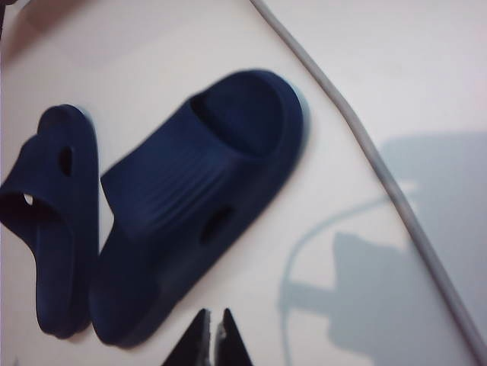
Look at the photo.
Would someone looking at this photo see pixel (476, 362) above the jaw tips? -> no
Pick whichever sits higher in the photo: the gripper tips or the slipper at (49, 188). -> the slipper at (49, 188)
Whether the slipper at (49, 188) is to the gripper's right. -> no
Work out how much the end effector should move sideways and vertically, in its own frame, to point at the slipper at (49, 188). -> left: 20.6 cm and down: 11.7 cm
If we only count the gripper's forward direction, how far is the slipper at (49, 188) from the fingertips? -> around 24.4 cm
